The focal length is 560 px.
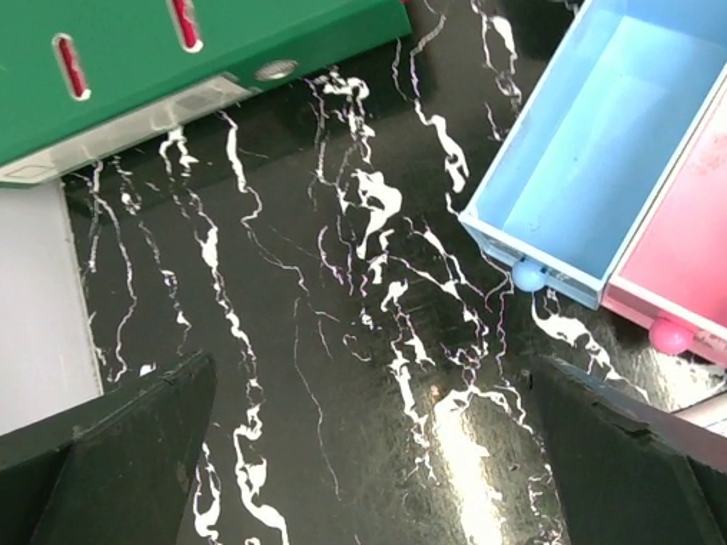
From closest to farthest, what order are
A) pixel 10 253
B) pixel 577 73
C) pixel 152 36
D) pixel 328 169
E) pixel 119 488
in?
pixel 119 488
pixel 577 73
pixel 152 36
pixel 328 169
pixel 10 253

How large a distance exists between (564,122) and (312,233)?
0.172m

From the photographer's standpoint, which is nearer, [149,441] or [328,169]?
[149,441]

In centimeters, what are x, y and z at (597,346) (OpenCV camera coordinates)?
(13.4, 4.3, 31.4)

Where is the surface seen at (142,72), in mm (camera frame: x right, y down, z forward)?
(-132, -119, 338)

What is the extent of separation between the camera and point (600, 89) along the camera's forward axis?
0.329 metres

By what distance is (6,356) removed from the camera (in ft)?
1.274

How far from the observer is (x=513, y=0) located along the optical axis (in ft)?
1.167

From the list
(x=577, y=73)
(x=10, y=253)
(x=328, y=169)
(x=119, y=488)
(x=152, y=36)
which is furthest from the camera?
(x=10, y=253)

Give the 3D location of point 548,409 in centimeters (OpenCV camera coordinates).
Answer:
(4.6, 3.4, 13.6)

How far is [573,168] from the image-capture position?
0.327 m

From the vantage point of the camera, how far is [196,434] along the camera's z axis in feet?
0.447

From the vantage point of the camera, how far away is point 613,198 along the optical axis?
12.55 inches

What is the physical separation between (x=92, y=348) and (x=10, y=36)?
0.214m

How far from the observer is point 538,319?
32.6cm

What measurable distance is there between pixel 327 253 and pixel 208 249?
0.090 meters

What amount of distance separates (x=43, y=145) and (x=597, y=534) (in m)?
0.384

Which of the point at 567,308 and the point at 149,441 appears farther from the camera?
the point at 567,308

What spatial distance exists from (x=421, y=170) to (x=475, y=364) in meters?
0.127

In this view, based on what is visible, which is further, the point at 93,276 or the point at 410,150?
the point at 93,276

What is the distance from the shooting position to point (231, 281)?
38.9cm

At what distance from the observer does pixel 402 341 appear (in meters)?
0.348

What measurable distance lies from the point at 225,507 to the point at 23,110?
28.6 cm
